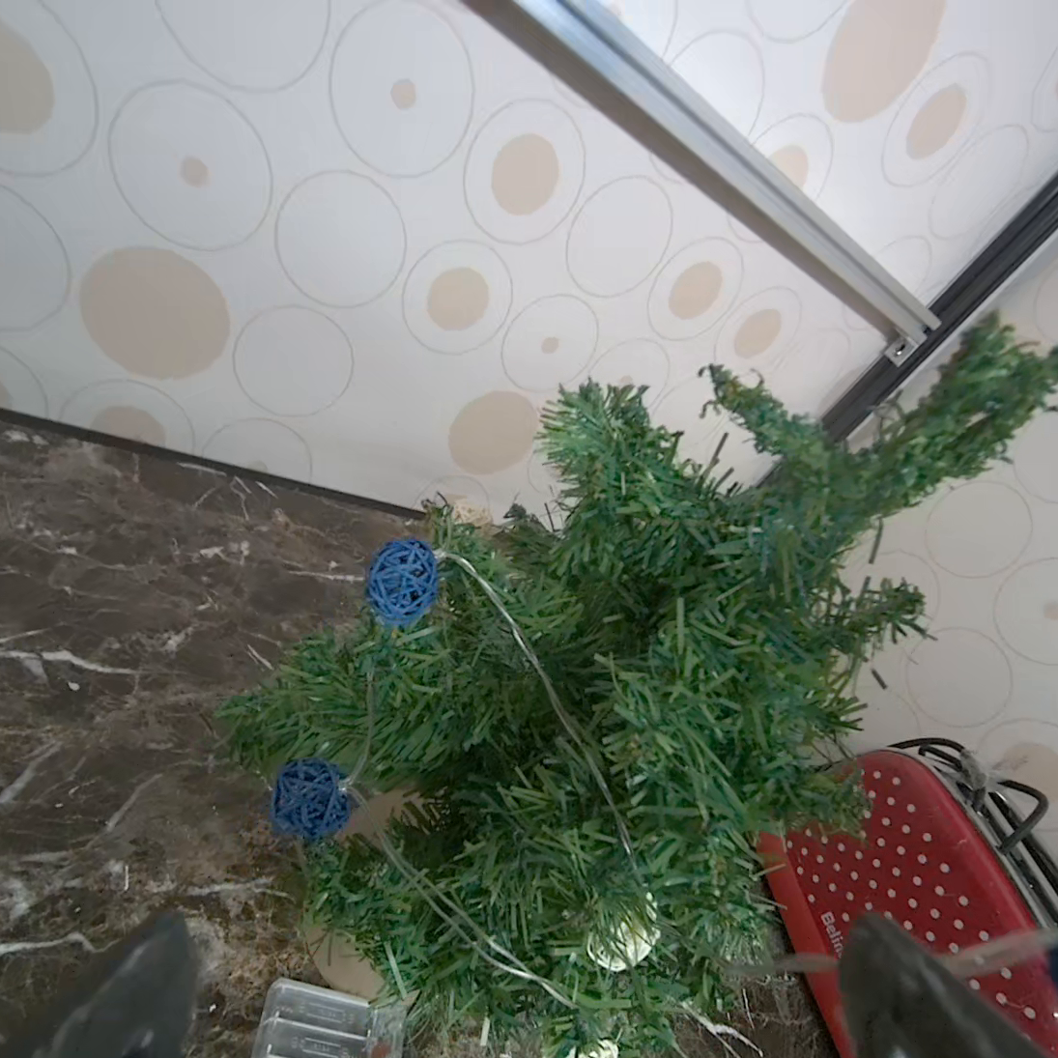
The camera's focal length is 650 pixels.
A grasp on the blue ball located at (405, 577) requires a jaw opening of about 2 cm.
